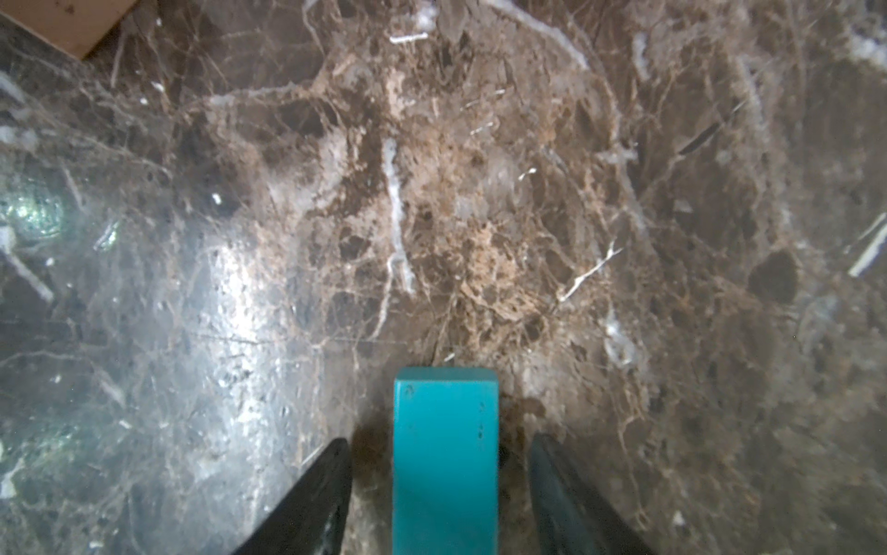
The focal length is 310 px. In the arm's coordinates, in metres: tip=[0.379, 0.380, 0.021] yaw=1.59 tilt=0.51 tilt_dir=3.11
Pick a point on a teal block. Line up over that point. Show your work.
Teal block: at (444, 461)
Spot straight below the gripper: (444, 452)
Offset right in the picture ≈ 0.000 m
Offset up in the picture ≈ 0.001 m
Picture right, in the arm's axes = (cos(yaw), sin(yaw)) = (cos(1.59), sin(1.59)) = (-0.019, 1.000)
Picture up, in the arm's axes = (-sin(yaw), cos(yaw)) = (-1.000, -0.019)
Move = offset right × picture right + offset up × picture up = 0.000 × (-0.019, 1.000) + 0.001 × (-1.000, -0.019) = (-0.001, 0.000) m
Target = tip + move = (0.379, 0.380) + (-0.001, 0.000) = (0.378, 0.380) m
Distance to move = √((-0.001)² + 0.000²) = 0.001 m
Lined up before moving (within 0.02 m)? 0.001 < 0.02, so yes
